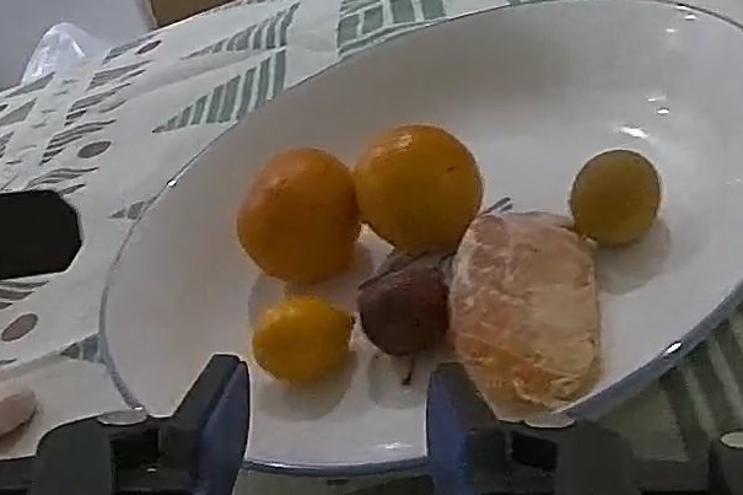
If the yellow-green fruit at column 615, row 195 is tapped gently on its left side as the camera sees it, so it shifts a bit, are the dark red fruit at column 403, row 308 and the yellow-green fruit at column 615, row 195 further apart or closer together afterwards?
further apart
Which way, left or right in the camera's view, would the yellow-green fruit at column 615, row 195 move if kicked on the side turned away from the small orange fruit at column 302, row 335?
left
